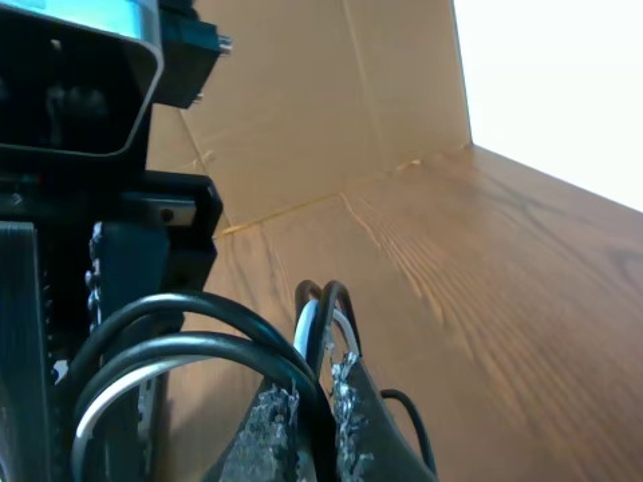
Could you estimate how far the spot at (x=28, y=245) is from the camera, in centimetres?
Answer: around 10.1 cm
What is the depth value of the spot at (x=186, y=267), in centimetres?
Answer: around 15.6 cm
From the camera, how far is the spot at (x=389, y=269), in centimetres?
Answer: around 70.0 cm
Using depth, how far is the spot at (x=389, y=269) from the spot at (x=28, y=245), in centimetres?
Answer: around 62.6 cm
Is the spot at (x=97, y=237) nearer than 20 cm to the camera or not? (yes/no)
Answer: yes
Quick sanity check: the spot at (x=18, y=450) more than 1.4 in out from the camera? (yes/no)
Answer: yes
